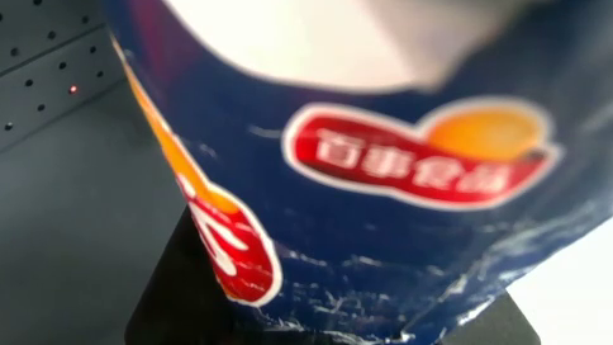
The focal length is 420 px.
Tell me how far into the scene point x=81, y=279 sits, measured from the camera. 0.237 m
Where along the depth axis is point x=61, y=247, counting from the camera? 0.245 m
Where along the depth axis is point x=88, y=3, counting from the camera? 0.263 m
